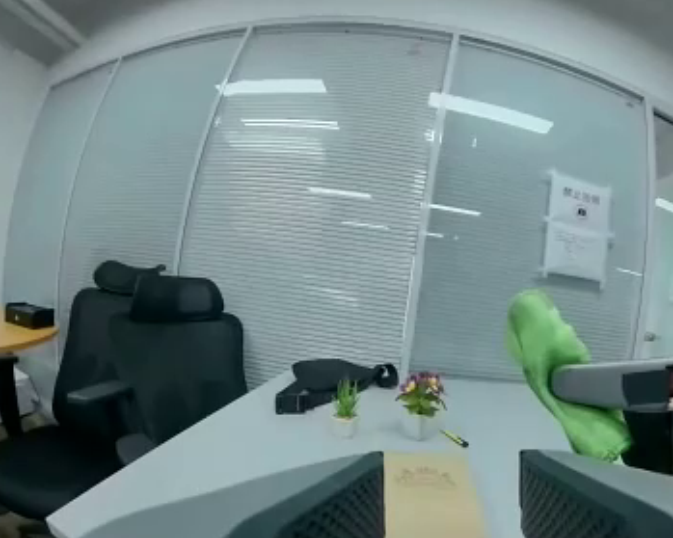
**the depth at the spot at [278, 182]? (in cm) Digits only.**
132.1

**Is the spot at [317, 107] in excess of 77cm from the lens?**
yes

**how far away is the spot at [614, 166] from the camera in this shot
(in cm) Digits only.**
93.6

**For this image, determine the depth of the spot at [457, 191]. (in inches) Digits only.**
44.3

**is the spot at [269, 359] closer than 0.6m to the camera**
no

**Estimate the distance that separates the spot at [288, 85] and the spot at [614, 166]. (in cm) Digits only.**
160.1

